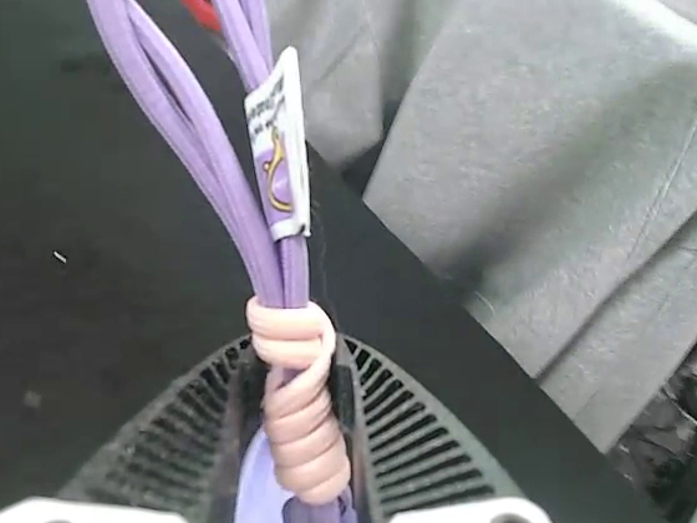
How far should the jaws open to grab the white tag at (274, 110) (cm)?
~1.1cm.
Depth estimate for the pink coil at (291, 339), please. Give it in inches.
~4.7in.
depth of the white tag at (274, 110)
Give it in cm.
~10.4cm.
